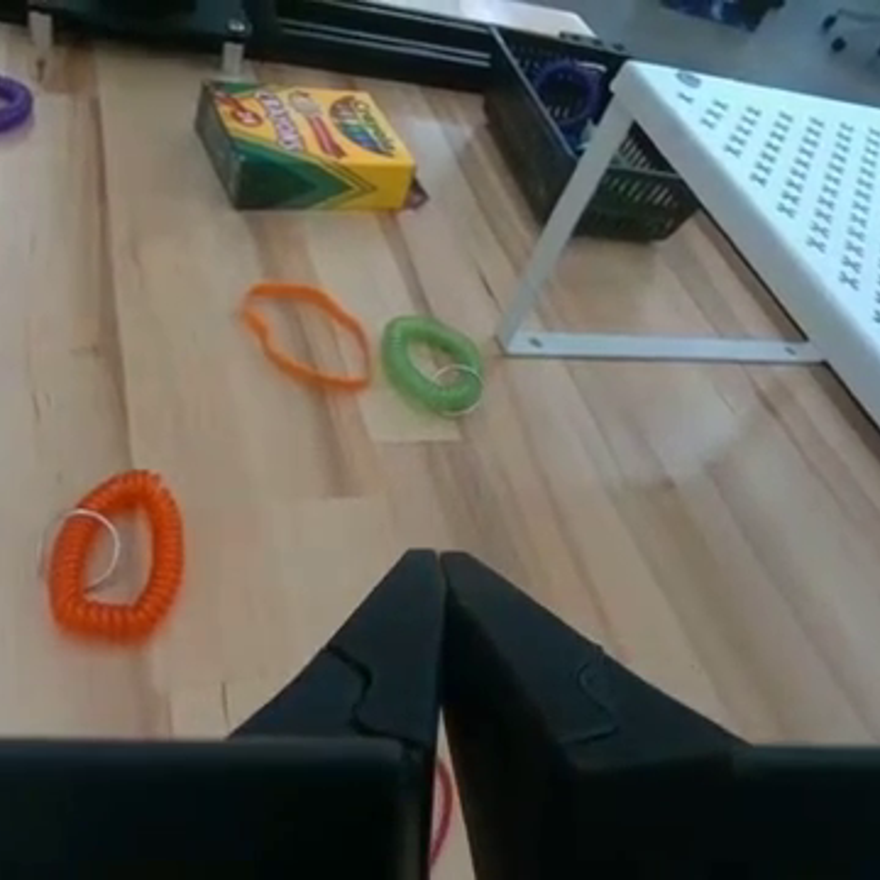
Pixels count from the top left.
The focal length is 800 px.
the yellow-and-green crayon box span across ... 10.2cm
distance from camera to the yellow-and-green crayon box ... 39.2cm
